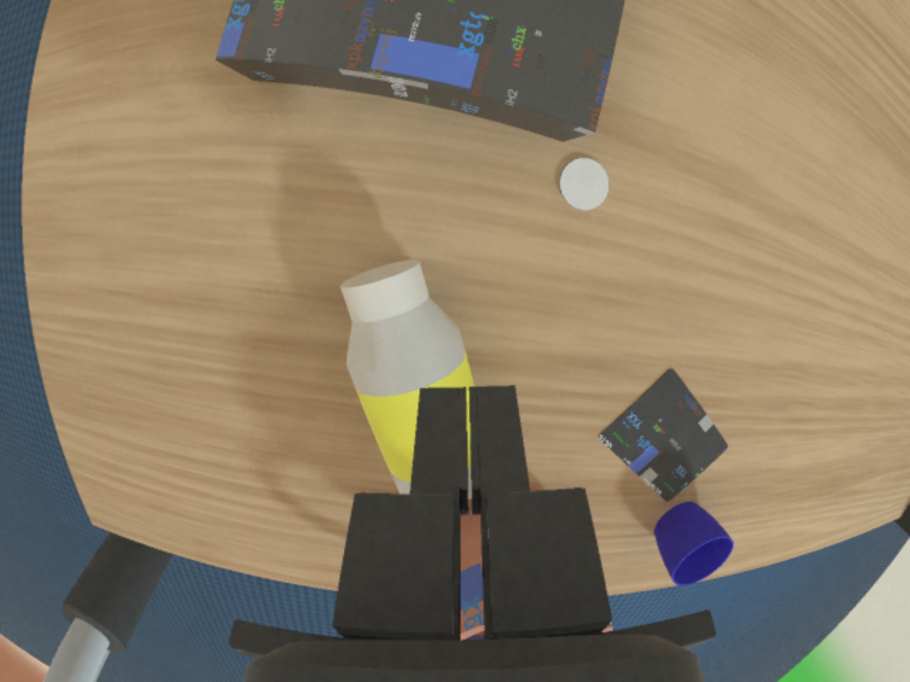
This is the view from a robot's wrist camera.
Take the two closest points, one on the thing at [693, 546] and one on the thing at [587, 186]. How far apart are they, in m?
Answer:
0.20 metres
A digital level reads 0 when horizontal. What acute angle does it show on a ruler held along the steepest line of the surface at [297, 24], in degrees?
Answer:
0°
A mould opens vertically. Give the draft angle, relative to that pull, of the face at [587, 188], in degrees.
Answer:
90°
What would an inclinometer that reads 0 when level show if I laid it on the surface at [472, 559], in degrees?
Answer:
88°
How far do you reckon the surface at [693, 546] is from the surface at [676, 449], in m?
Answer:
0.06 metres
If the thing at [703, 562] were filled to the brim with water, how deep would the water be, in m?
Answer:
0.03 metres
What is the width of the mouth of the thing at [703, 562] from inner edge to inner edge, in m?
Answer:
0.04 metres
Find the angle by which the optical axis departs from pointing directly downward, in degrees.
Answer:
21°
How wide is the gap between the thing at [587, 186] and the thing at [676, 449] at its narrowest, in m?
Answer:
0.09 metres
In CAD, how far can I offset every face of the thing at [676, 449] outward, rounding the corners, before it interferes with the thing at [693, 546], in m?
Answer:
0.01 metres
